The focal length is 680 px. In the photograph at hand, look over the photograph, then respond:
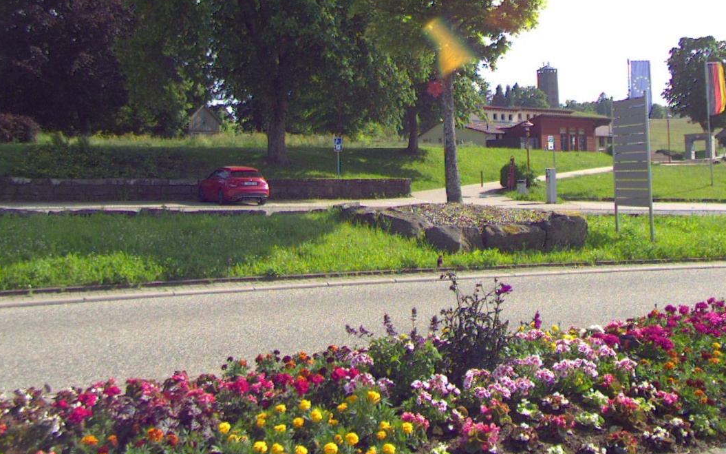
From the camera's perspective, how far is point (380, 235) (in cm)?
1162

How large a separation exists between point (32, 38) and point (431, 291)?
169 ft

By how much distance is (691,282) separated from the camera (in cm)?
971

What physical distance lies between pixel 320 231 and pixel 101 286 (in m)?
4.05

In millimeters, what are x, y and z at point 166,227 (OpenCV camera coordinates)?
(-3105, 9, 10686)

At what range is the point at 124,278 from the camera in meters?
8.37

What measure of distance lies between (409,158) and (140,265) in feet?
117

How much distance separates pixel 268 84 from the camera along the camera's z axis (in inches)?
1285

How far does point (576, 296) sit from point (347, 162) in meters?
31.1

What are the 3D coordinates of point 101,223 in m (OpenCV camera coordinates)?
(-4.13, -0.06, 10.65)

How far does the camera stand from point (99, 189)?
2755cm

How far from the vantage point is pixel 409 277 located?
31.3 ft

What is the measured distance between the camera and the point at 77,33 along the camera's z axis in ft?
174

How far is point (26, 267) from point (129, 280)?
1.22 metres

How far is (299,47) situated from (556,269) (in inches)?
935

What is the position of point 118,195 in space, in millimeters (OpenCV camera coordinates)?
(-10123, -1224, 27826)

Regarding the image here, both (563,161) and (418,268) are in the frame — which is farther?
(563,161)

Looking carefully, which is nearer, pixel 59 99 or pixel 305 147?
pixel 305 147

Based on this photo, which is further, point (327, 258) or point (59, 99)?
point (59, 99)

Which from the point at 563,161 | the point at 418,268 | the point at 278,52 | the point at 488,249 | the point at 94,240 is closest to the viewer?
the point at 94,240

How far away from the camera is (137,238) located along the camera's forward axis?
9.75 meters

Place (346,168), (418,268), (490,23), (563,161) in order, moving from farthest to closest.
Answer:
(563,161), (346,168), (490,23), (418,268)

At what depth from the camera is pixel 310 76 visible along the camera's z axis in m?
35.8
